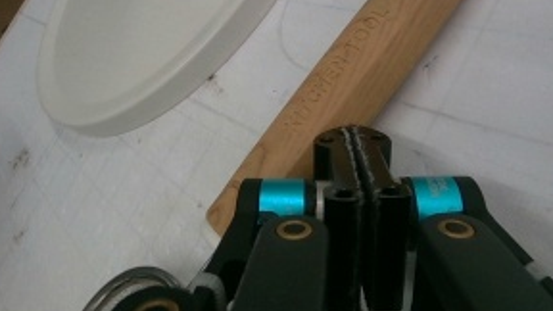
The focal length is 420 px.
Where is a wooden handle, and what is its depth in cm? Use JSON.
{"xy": [354, 79], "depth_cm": 9.4}
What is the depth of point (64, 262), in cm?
17.6
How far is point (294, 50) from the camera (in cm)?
14.4
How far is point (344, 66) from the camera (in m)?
0.10
